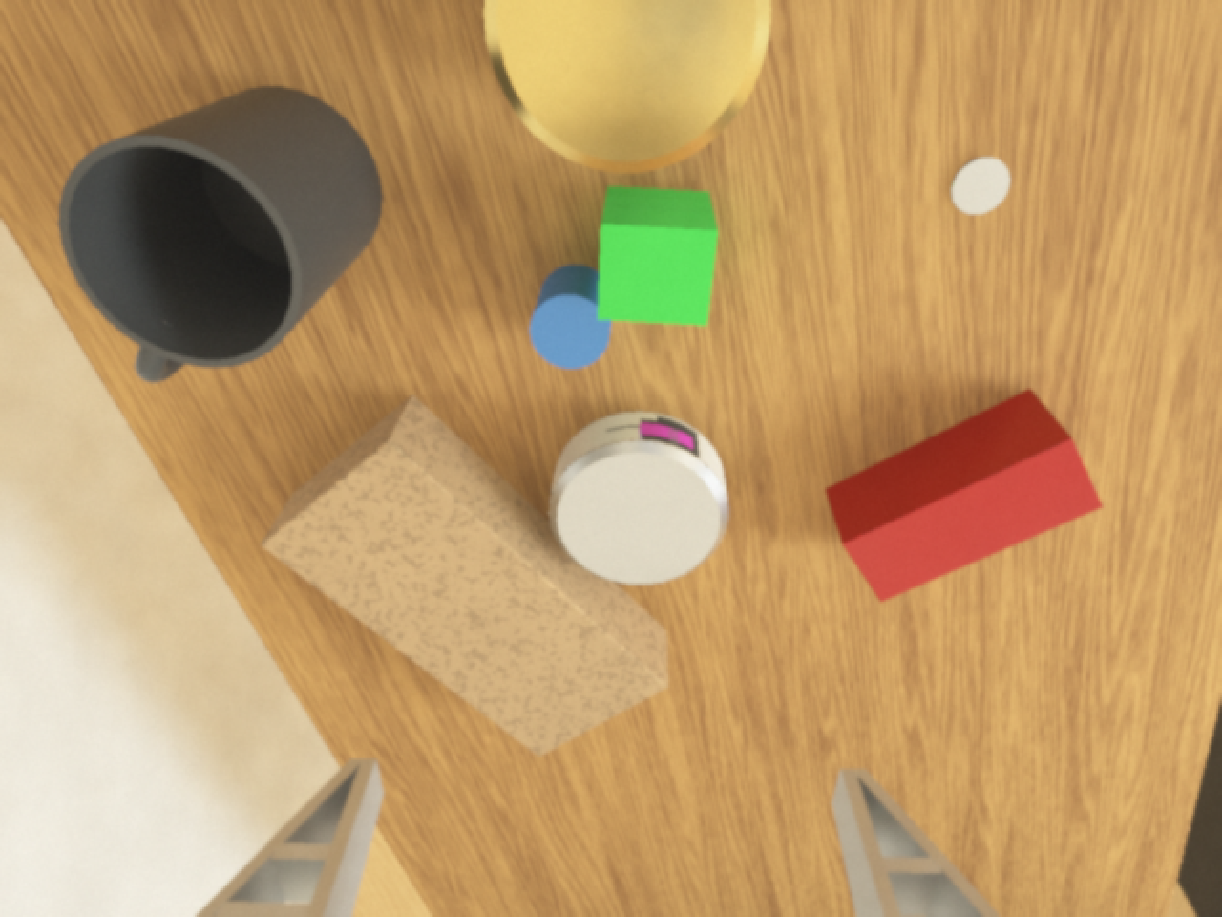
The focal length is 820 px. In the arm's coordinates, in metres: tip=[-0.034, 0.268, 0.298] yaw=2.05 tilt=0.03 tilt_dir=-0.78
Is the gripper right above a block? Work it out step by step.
Block: at (657, 256)
Going straight down, the gripper lands at: (633, 265)
Error right in the image: about 0.009 m
Error up in the image: about 0.003 m
Image right, in the arm's axes = (cos(yaw), sin(yaw)) = (cos(2.05), sin(2.05)) = (-0.461, 0.887)
Image up, in the arm's axes = (-sin(yaw), cos(yaw)) = (-0.887, -0.461)
Move = error right * image right + error up * image up = 0.009 * (-0.461, 0.887) + 0.003 * (-0.887, -0.461) = (-0.007, 0.007) m
Target = tip + move = (-0.034, 0.268) + (-0.007, 0.007) = (-0.041, 0.275) m
Length of the move = sqrt((-0.007)^2 + 0.007^2) = 0.010 m
Lined up (within 0.02 m)? 0.010 < 0.02, so yes
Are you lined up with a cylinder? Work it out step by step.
Cylinder: at (569, 318)
Going straight down, the gripper lands at: (633, 265)
Error right in the image: about -0.025 m
Error up in the image: about -0.029 m
Image right, in the arm's axes = (cos(yaw), sin(yaw)) = (cos(2.05), sin(2.05)) = (-0.461, 0.887)
Image up, in the arm's axes = (-sin(yaw), cos(yaw)) = (-0.887, -0.461)
Move = error right * image right + error up * image up = -0.025 * (-0.461, 0.887) + (-0.029) * (-0.887, -0.461) = (0.037, -0.009) m
Target = tip + move = (-0.034, 0.268) + (0.037, -0.009) = (0.003, 0.259) m
Length of the move = sqrt(0.037^2 + (-0.009)^2) = 0.038 m
Lined up (within 0.02 m)? 0.038 >= 0.02, so no
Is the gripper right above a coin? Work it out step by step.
Coin: at (980, 186)
Going straight down, the gripper lands at: (633, 265)
Error right in the image: about 0.138 m
Error up in the image: about 0.018 m
Image right, in the arm's axes = (cos(yaw), sin(yaw)) = (cos(2.05), sin(2.05)) = (-0.461, 0.887)
Image up, in the arm's axes = (-sin(yaw), cos(yaw)) = (-0.887, -0.461)
Move = error right * image right + error up * image up = 0.138 * (-0.461, 0.887) + 0.018 * (-0.887, -0.461) = (-0.080, 0.114) m
Target = tip + move = (-0.034, 0.268) + (-0.080, 0.114) = (-0.114, 0.382) m
Length of the move = sqrt((-0.080)^2 + 0.114^2) = 0.139 m
Lined up (within 0.02 m)? 0.139 >= 0.02, so no
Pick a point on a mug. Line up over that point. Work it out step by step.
Mug: at (210, 235)
Going straight down, the gripper lands at: (633, 265)
Error right in the image: about -0.175 m
Error up in the image: about -0.005 m (measured in the arm's xy plane; from this camera angle, the point appears above the landing spot)
Image right, in the arm's axes = (cos(yaw), sin(yaw)) = (cos(2.05), sin(2.05)) = (-0.461, 0.887)
Image up, in the arm's axes = (-sin(yaw), cos(yaw)) = (-0.887, -0.461)
Move = error right * image right + error up * image up = -0.175 * (-0.461, 0.887) + (-0.005) * (-0.887, -0.461) = (0.085, -0.153) m
Target = tip + move = (-0.034, 0.268) + (0.085, -0.153) = (0.051, 0.115) m
Length of the move = sqrt(0.085^2 + (-0.153)^2) = 0.175 m
Already lined up (within 0.02 m)? 0.175 >= 0.02, so no
